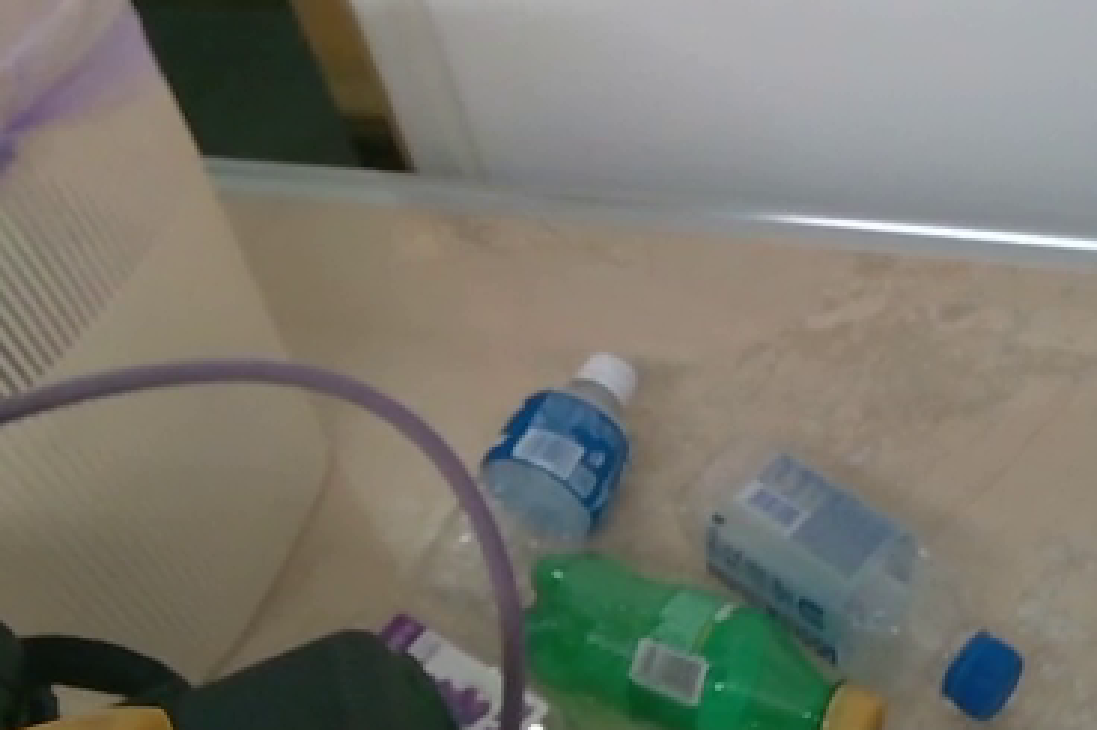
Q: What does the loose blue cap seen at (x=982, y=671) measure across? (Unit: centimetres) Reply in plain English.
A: A gripper closing on the loose blue cap seen at (x=982, y=671) needs an opening of about 2.9 centimetres.
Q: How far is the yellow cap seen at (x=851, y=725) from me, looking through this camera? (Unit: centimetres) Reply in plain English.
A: The distance between the camera and the yellow cap seen at (x=851, y=725) comes out to 44.7 centimetres.
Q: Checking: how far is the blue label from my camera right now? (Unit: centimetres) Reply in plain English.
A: The blue label appears at a camera distance of 49.8 centimetres.
